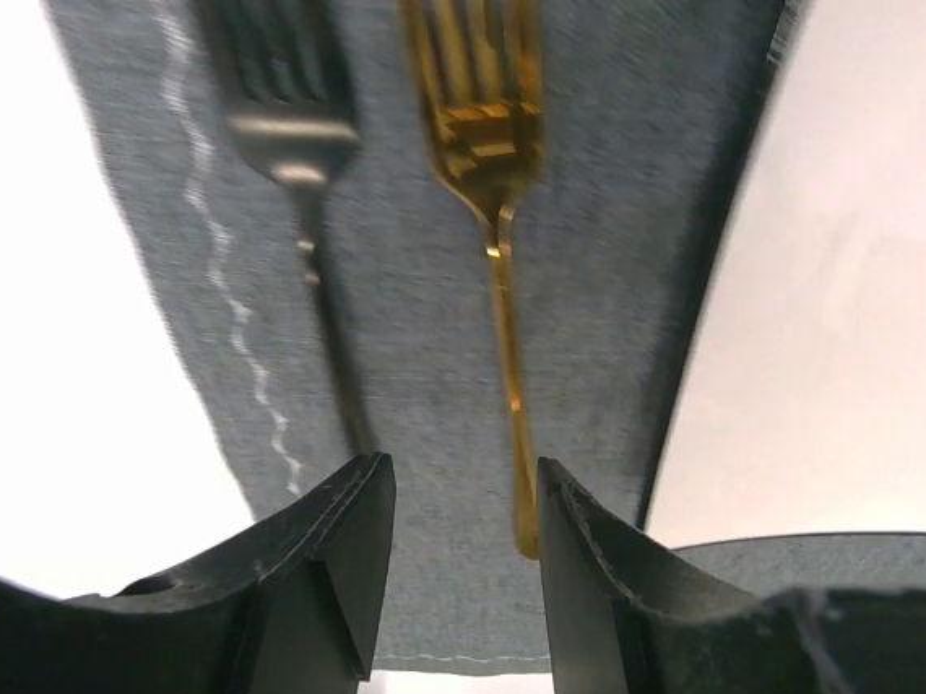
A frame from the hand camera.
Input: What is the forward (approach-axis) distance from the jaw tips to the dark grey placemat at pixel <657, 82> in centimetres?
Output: 4.1 centimetres
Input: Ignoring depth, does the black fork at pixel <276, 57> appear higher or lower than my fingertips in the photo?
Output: Higher
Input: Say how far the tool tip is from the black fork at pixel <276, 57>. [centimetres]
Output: 9.2 centimetres
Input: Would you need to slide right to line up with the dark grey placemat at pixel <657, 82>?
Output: Yep
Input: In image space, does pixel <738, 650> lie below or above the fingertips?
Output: Below
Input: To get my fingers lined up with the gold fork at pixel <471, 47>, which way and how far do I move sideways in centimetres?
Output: 0.2 centimetres right
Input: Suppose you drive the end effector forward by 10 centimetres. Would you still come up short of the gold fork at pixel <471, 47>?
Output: Nope
